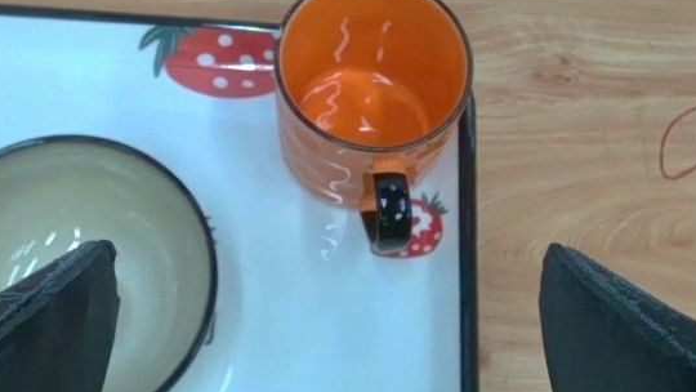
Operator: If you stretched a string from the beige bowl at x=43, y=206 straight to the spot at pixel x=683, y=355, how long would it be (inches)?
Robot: Roughly 12.8 in
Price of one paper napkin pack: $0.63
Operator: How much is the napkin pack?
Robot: The napkin pack costs $0.63.
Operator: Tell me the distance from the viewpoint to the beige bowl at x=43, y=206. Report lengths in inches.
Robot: Roughly 14.5 in
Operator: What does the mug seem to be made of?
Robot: It seems to be made of glazed ceramic.
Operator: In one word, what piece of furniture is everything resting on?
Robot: Table
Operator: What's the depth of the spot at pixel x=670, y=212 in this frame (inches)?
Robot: Roughly 17.6 in
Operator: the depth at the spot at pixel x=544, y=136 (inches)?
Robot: Roughly 18.1 in
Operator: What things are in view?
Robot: Mug, bowl, tray, table, gripper fingers
